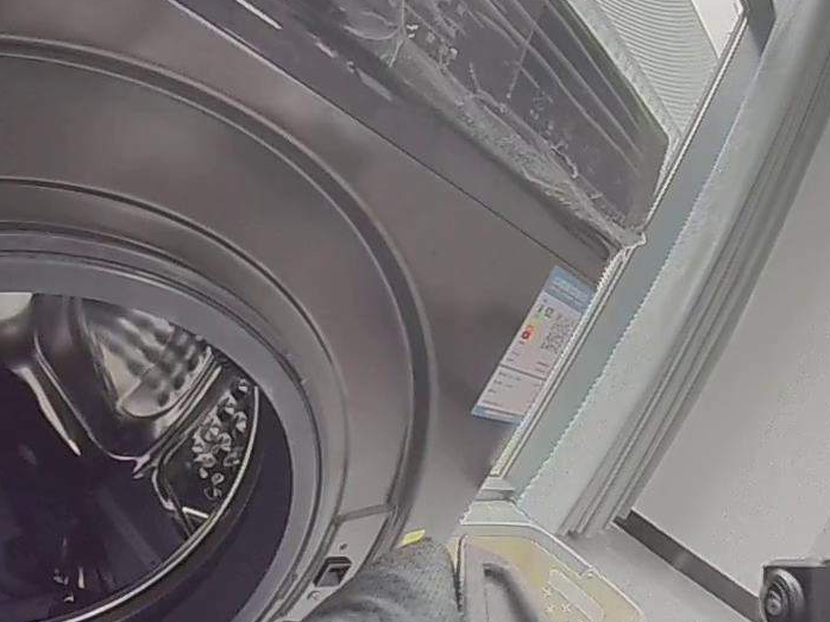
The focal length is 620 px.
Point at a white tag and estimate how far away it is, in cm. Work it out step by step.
Position in the image: (542, 340)
Opposite edges: (496, 420), (578, 279)
Size in the image = sqrt((578 - 496)**2 + (420 - 279)**2) = 163 px
Actual size ~ 11.0 cm
Depth = focal length * actual size / size in the image = 620 * 11.0 / 163 = 41.8 cm
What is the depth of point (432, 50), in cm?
26.0
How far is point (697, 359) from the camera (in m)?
2.08
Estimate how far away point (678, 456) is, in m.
2.20
